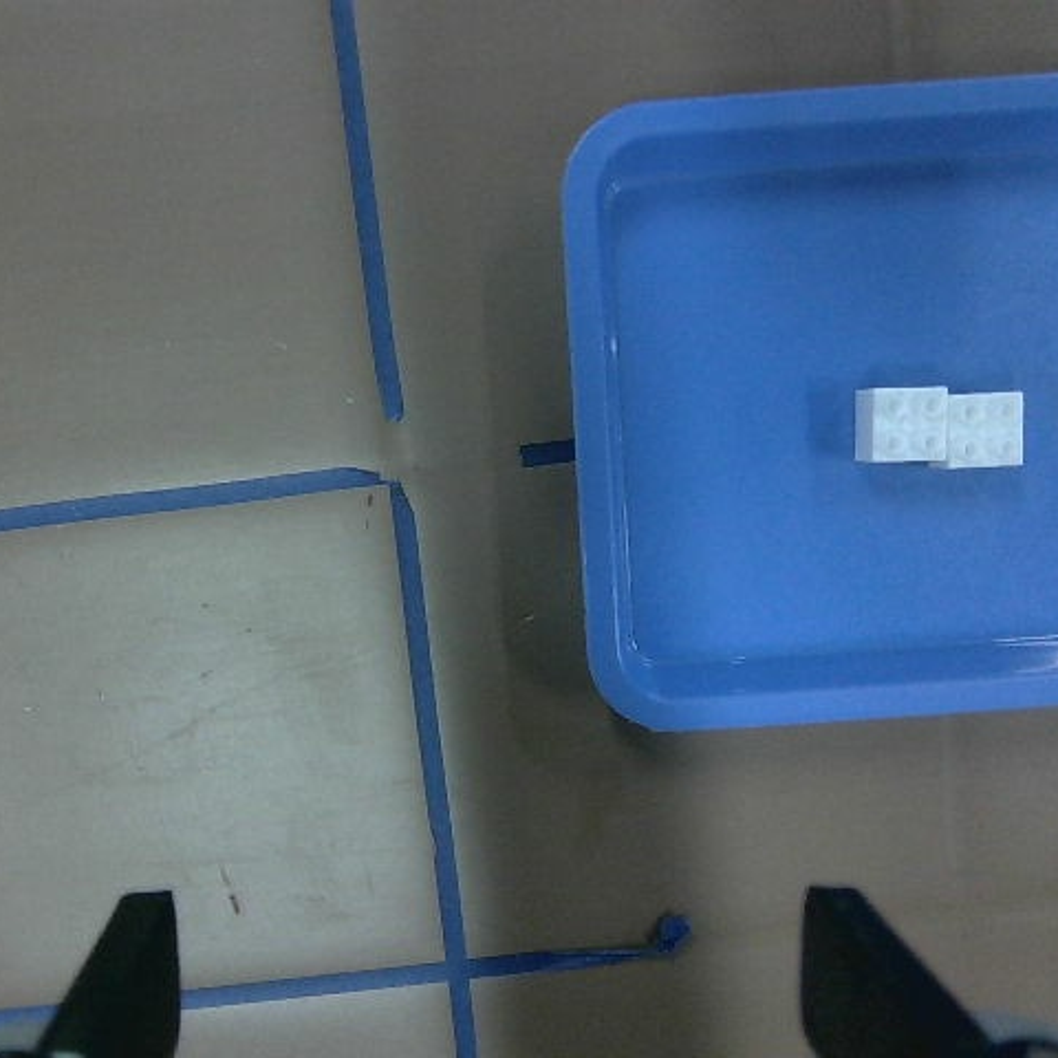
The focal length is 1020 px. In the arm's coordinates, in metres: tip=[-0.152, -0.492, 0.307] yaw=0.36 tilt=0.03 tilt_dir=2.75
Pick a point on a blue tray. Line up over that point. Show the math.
Blue tray: at (790, 252)
Going straight down, the gripper lands at: (455, 597)
Error right in the image: about 0.150 m
Error up in the image: about 0.154 m
Image right, in the arm's axes = (cos(yaw), sin(yaw)) = (cos(0.36), sin(0.36)) = (0.936, 0.352)
Image up, in the arm's axes = (-sin(yaw), cos(yaw)) = (-0.352, 0.936)
Move = error right * image right + error up * image up = 0.150 * (0.936, 0.352) + 0.154 * (-0.352, 0.936) = (0.086, 0.197) m
Target = tip + move = (-0.152, -0.492) + (0.086, 0.197) = (-0.066, -0.295) m
Distance to move = sqrt(0.086^2 + 0.197^2) = 0.215 m
Lined up before the move (within 0.02 m)? 0.215 >= 0.02, so no
